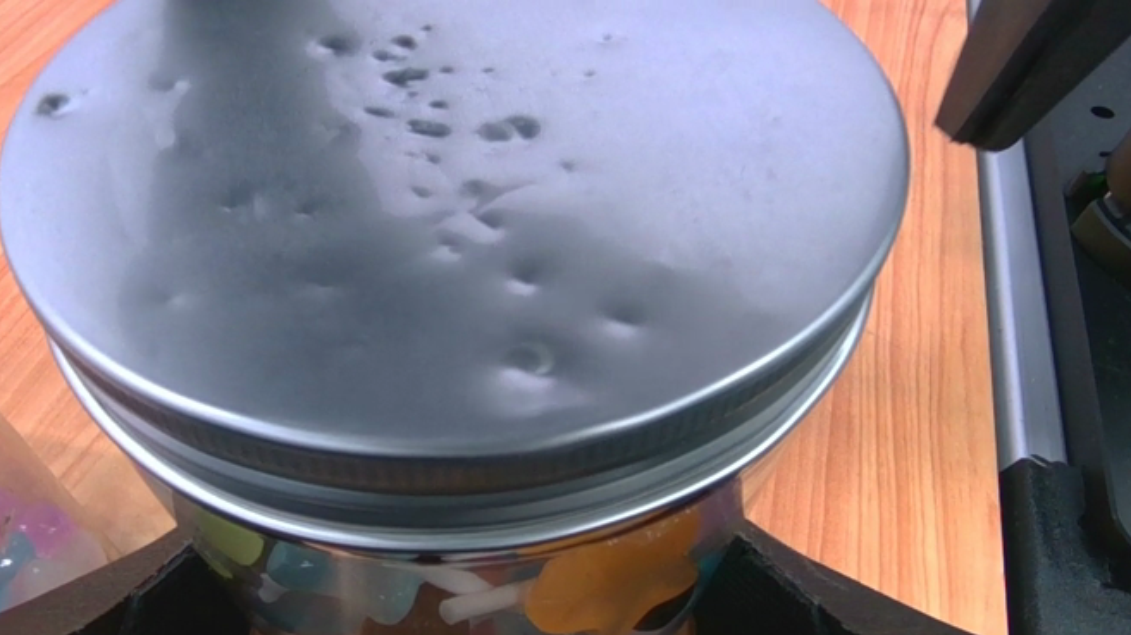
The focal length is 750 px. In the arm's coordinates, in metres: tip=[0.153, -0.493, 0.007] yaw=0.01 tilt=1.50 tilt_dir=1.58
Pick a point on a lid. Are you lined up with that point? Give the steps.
Lid: pixel (443, 248)
Spot straight below the gripper: (473, 511)
Gap right in the picture ≈ 0.003 m
Gap up in the picture ≈ -0.028 m (as if seen from straight overhead; perspective puts the point's pixel above the landing spot)
Picture right, in the arm's axes = (cos(yaw), sin(yaw)) = (cos(0.01), sin(0.01)) = (1.000, 0.010)
Picture up, in the arm's axes = (-sin(yaw), cos(yaw)) = (-0.010, 1.000)
Move = gap right * picture right + gap up * picture up = 0.003 * (1.000, 0.010) + (-0.028) * (-0.010, 1.000) = (0.003, -0.028) m
New position = tip + move = (0.153, -0.493) + (0.003, -0.028) = (0.156, -0.521) m
Length of the move = sqrt(0.003^2 + (-0.028)^2) = 0.028 m
Lined up (within 0.02 m)? 0.028 >= 0.02, so no
